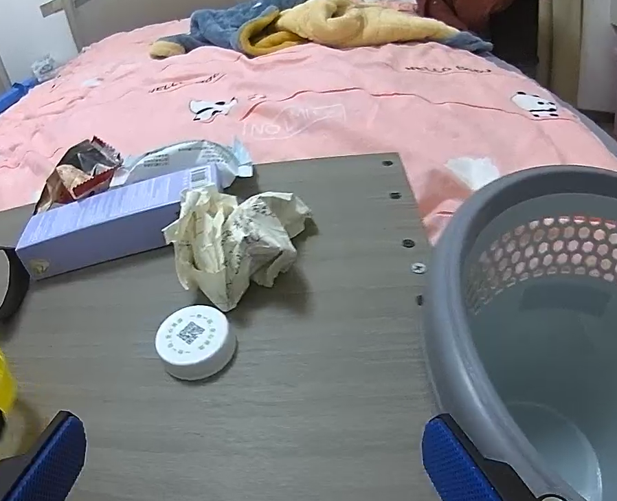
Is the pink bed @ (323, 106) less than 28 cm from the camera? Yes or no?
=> No
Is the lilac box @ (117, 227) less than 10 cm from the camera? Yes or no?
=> No
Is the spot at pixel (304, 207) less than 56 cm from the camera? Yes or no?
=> Yes
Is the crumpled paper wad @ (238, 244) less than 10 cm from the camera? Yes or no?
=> No
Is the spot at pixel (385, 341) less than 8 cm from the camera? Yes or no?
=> No
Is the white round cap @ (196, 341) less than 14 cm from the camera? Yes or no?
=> No
